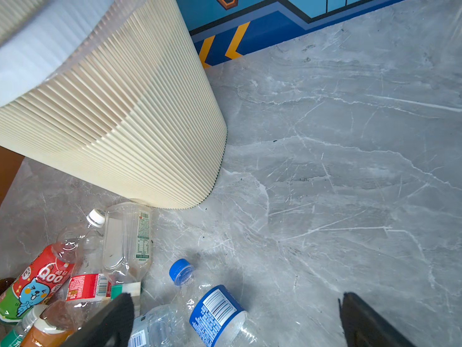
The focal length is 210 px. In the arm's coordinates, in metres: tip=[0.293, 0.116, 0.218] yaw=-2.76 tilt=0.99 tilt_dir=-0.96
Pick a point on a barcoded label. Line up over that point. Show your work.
Barcoded label: pixel (137, 341)
Spot straight below the gripper: (289, 302)
Gap right in the picture ≈ -0.177 m
Gap up in the picture ≈ -0.037 m
Picture right, in the arm's axes = (cos(yaw), sin(yaw)) = (cos(-2.76), sin(-2.76)) = (-0.928, -0.372)
Picture up, in the arm's axes = (-sin(yaw), cos(yaw)) = (0.372, -0.928)
Move = gap right * picture right + gap up * picture up = -0.177 * (-0.928, -0.372) + (-0.037) * (0.372, -0.928) = (0.150, 0.100) m
New position = tip + move = (0.293, 0.116) + (0.150, 0.100) = (0.443, 0.216) m
Distance to move = sqrt(0.150^2 + 0.100^2) = 0.180 m
Already lined up (within 0.02 m)? 0.180 >= 0.02, so no
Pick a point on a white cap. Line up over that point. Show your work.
White cap: pixel (95, 217)
Spot straight below the gripper: (289, 302)
Gap right in the picture ≈ -0.329 m
Gap up in the picture ≈ 0.132 m
Picture right, in the arm's axes = (cos(yaw), sin(yaw)) = (cos(-2.76), sin(-2.76)) = (-0.928, -0.372)
Picture up, in the arm's axes = (-sin(yaw), cos(yaw)) = (0.372, -0.928)
Move = gap right * picture right + gap up * picture up = -0.329 * (-0.928, -0.372) + 0.132 * (0.372, -0.928) = (0.354, 0.000) m
New position = tip + move = (0.293, 0.116) + (0.354, 0.000) = (0.647, 0.116) m
Distance to move = sqrt(0.354^2 + 0.000^2) = 0.354 m
Already lined up (within 0.02 m)? 0.354 >= 0.02, so no
